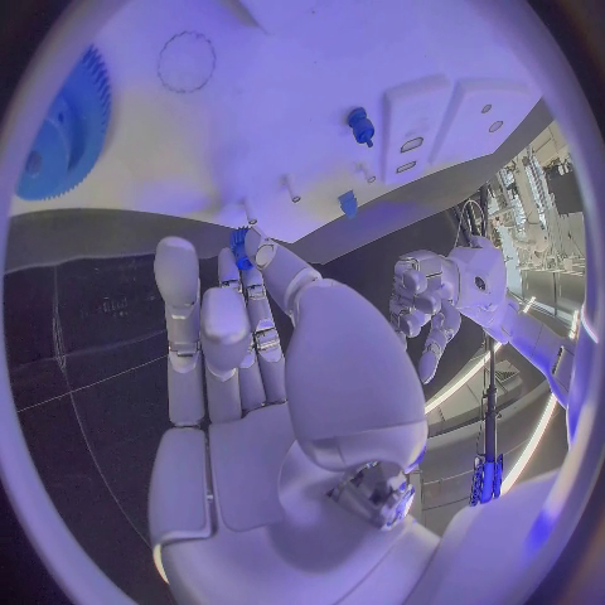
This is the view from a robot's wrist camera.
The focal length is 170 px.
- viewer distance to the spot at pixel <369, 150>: 12.5 cm
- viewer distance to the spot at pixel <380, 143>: 11.5 cm
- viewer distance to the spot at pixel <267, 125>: 7.9 cm
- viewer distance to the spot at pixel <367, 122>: 8.2 cm
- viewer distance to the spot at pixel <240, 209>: 15.2 cm
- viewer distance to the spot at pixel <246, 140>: 8.4 cm
